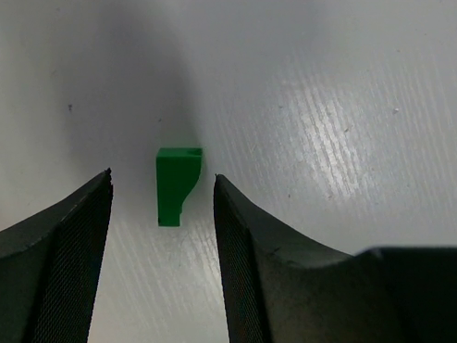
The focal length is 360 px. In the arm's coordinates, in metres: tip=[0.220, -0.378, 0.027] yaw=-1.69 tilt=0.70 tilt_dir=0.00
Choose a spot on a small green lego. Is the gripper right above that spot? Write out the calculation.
Small green lego: pixel (179, 182)
Going straight down, the gripper lands at: (162, 177)
Gap right in the image ~ 0.007 m
Gap up in the image ~ -0.002 m
Image right, in the arm's axes = (cos(yaw), sin(yaw)) = (cos(-1.69), sin(-1.69)) = (-0.119, -0.993)
Image up, in the arm's axes = (-sin(yaw), cos(yaw)) = (0.993, -0.119)
Move = gap right * image right + gap up * image up = 0.007 * (-0.119, -0.993) + (-0.002) * (0.993, -0.119) = (-0.003, -0.007) m
New position = tip + move = (0.220, -0.378) + (-0.003, -0.007) = (0.217, -0.385) m
Length of the move = sqrt((-0.003)**2 + (-0.007)**2) = 0.008 m
Lined up (within 0.02 m)? 0.008 < 0.02, so yes
